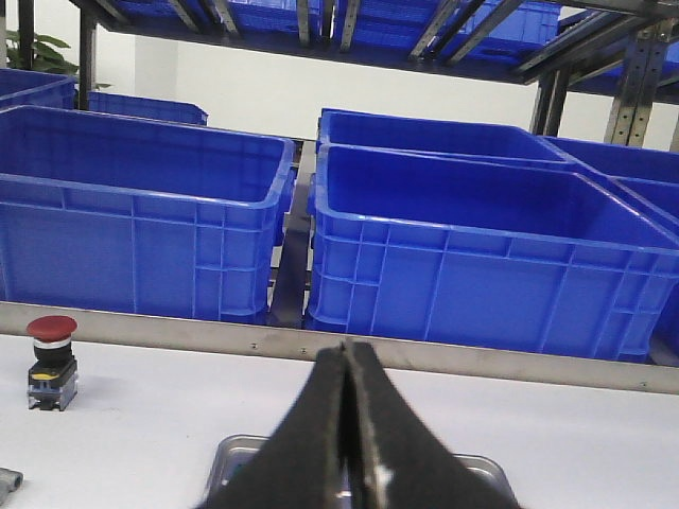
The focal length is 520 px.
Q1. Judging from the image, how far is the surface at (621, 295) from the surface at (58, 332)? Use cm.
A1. 56.8 cm

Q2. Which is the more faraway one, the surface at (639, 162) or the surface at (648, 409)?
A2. the surface at (639, 162)

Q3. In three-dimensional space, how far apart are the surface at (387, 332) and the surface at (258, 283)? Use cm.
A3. 16.0 cm

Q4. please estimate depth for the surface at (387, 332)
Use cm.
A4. 60.5 cm

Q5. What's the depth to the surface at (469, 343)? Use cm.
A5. 61.1 cm

